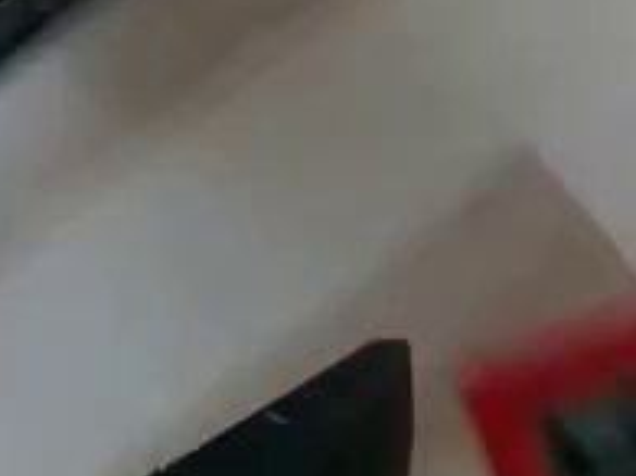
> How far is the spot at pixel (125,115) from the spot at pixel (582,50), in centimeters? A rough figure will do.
6
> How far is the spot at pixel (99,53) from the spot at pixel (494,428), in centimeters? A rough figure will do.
8
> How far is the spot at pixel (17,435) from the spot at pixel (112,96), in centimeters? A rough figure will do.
5
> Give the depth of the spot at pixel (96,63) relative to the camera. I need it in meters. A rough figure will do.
0.15
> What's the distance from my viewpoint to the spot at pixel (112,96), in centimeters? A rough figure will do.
15
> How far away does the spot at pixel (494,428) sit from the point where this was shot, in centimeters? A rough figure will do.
12
